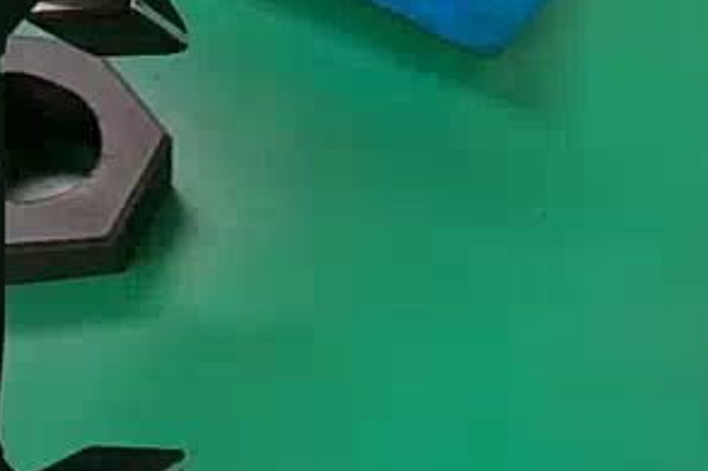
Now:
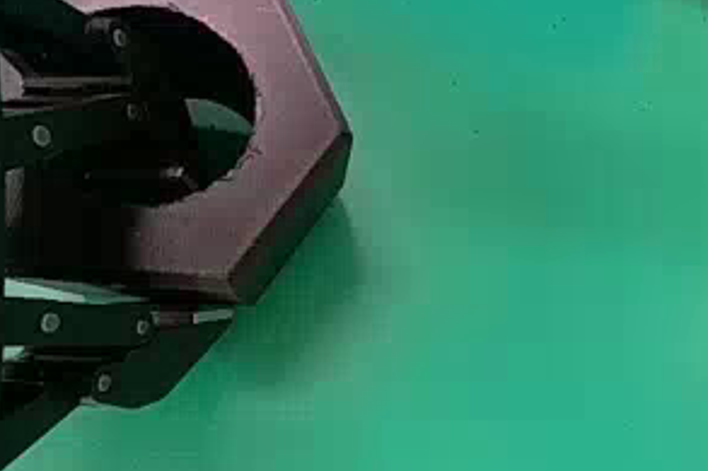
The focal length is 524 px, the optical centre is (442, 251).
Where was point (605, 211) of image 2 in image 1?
[378, 272]
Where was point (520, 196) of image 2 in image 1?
[310, 257]
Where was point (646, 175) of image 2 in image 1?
[416, 246]
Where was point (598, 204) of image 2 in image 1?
[373, 266]
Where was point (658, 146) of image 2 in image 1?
[430, 223]
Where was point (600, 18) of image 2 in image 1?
[403, 114]
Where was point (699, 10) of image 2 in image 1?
[489, 113]
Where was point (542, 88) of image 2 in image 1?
[343, 170]
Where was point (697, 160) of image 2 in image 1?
[460, 236]
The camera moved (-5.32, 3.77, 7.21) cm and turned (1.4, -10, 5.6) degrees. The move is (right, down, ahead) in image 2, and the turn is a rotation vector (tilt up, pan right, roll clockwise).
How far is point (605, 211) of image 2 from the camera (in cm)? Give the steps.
Match in image 1: (378, 272)
Lens distortion: small
With the camera's turn undone = (378, 272) rotated by (-1.4, 10, -5.6) degrees = (473, 286)
Shift in x = 473 - 605 = -132 px
Pixels from centre = 473 - 442 = 31 px
Depth = (focal length × move right - pixels from centre × move ahead) / shift = (524 × (-5.32) - 31 × 7.21) / (-132) = (-2787.68 - 223.51) / (-132) = -3011.19 / (-132) = 22.8 cm
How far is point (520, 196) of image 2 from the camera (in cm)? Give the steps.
Match in image 1: (310, 257)
Lens distortion: small
With the camera's turn undone = (310, 257) rotated by (-1.4, 10, -5.6) degrees = (406, 278)
Shift in x = 406 - 520 = -114 px
Pixels from centre = 406 - 442 = -36 px
Depth = (focal length × move right - pixels from centre × move ahead) / shift = (524 × (-5.32) - (-36) × 7.21) / (-114) = (-2787.68 - (-259.56)) / (-114) = -2528.12 / (-114) = 22.2 cm
